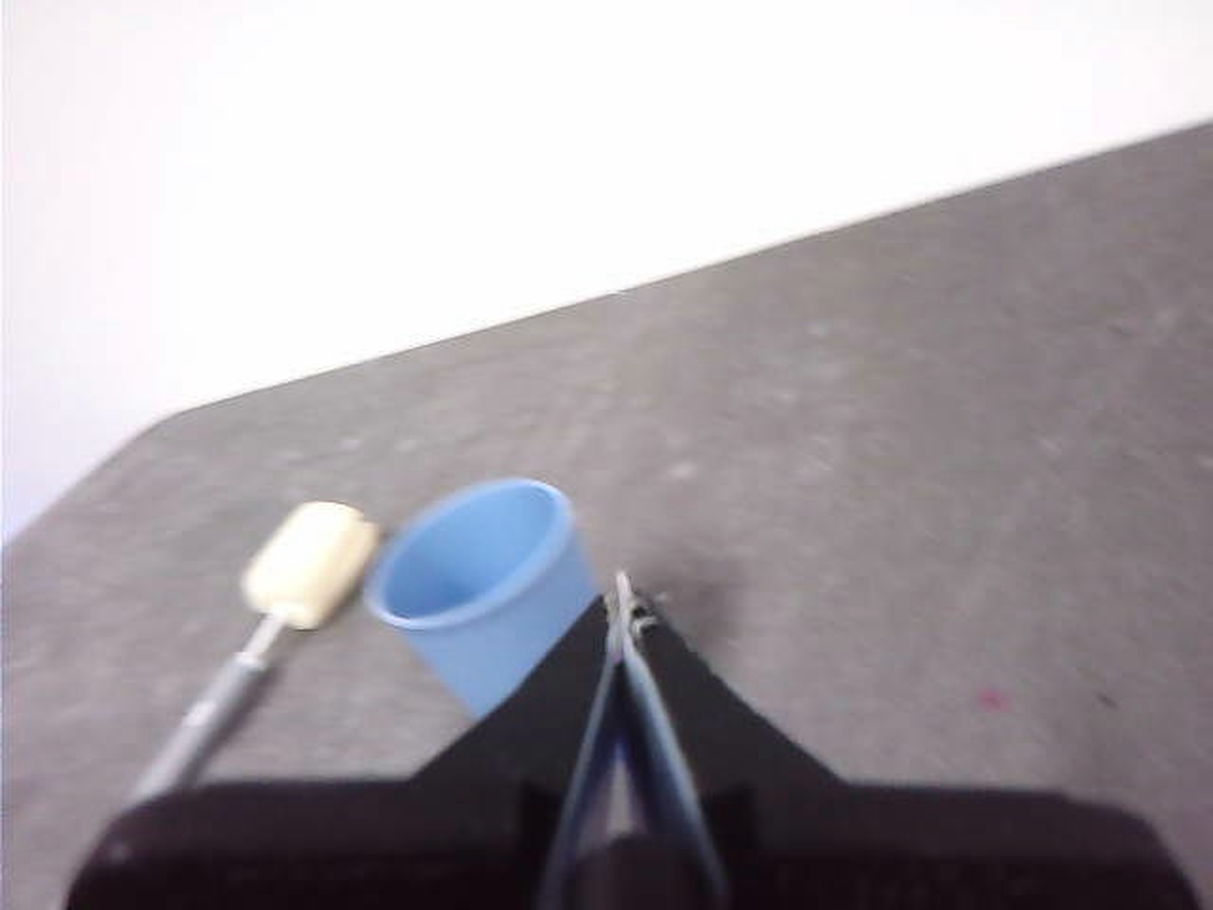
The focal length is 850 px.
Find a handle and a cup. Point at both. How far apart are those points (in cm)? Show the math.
Handle: pixel (234, 687), depth ≈ 47.0 cm
Cup: pixel (465, 582), depth ≈ 36.7 cm
Offset across the image ≈ 16.2 cm
Depth offset = 47.0 - 36.7 = 10.3 cm
Straight-line distance = sqrt(offset across the image^2 + depth offset^2) = sqrt(16.2^2 + 10.3^2) = 19.2 cm
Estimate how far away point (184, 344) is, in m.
0.941
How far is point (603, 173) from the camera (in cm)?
74.3
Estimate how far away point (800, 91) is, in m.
0.674
